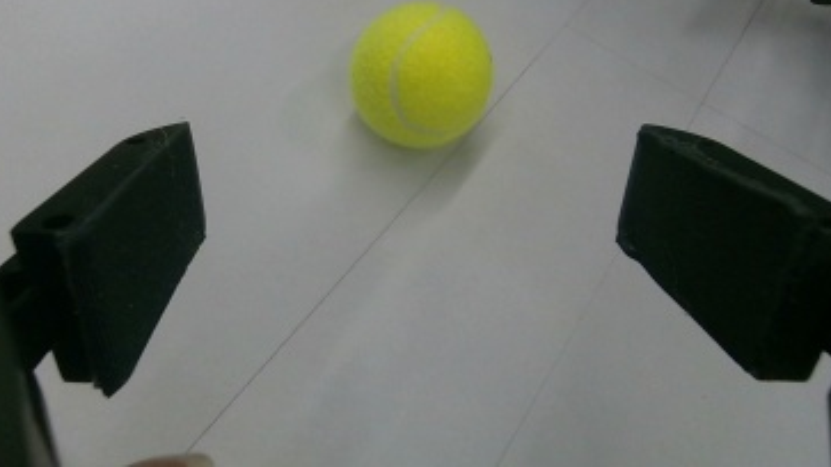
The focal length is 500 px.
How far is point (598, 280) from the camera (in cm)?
22.7
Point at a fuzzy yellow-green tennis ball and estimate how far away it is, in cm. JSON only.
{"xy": [422, 56], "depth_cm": 20.4}
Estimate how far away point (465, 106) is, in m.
0.21
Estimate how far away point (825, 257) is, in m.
0.06
